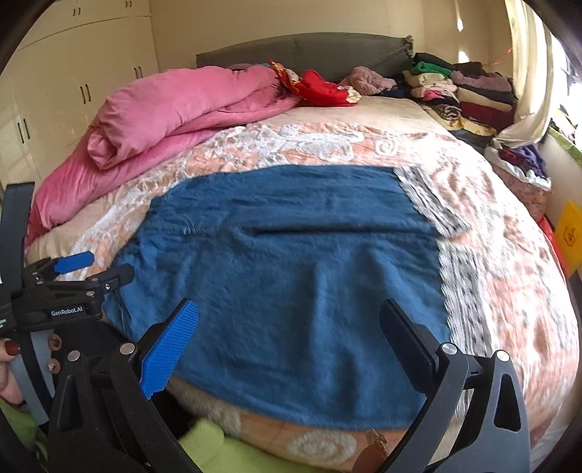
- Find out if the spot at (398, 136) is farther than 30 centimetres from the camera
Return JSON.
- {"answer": true}
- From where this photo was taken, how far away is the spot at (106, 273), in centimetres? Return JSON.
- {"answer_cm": 14.3}
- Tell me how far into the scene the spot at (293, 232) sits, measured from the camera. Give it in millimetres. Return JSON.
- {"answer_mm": 271}
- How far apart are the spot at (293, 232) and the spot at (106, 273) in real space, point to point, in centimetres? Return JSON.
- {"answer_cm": 21.0}
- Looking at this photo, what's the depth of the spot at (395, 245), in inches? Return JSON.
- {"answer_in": 9.4}
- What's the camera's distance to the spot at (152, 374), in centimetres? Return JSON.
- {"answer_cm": 6.0}
